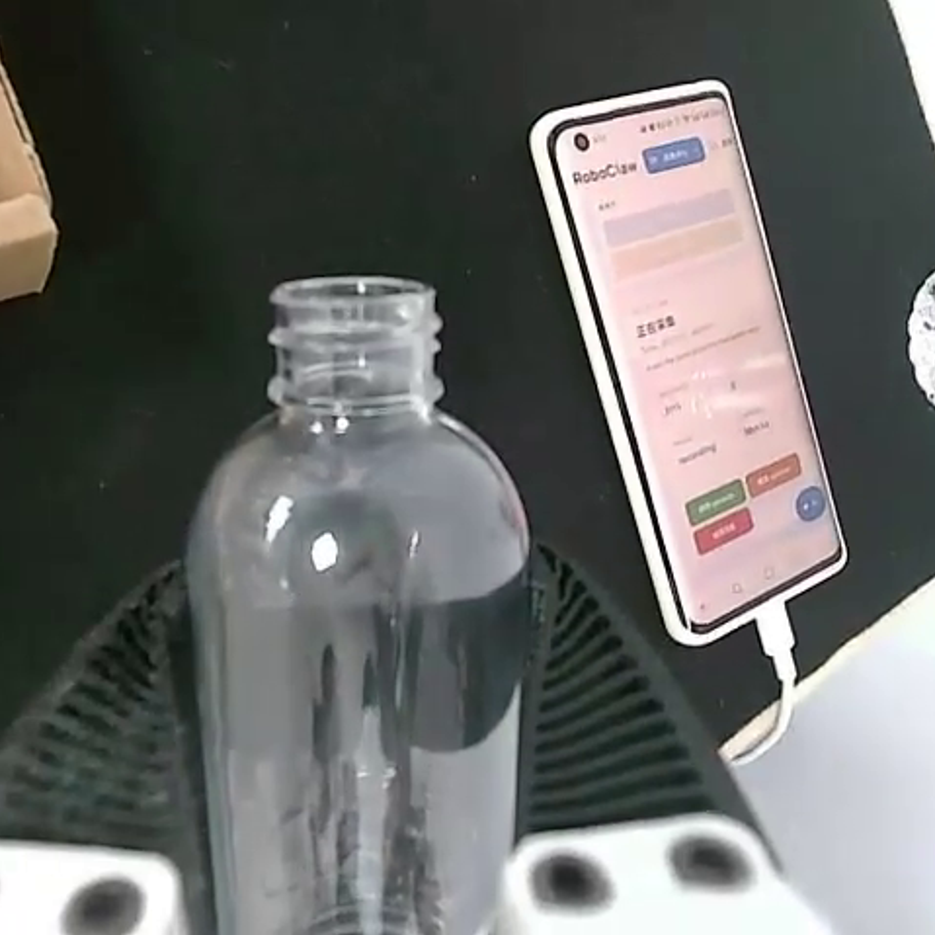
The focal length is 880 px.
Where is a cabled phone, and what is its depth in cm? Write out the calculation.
Position in the image: (690, 352)
Edges: (623, 96), (758, 612)
Span in pixels = √((758 - 623)² + (612 - 96)²) = 533 px
Real span ≈ 16.1 cm
Distance from the camera = focal length × real span / span in pixels = 880 × 16.1 / 533 = 26.6 cm
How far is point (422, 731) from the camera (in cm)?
11.3
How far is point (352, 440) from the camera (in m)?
0.111
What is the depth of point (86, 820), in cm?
8.6
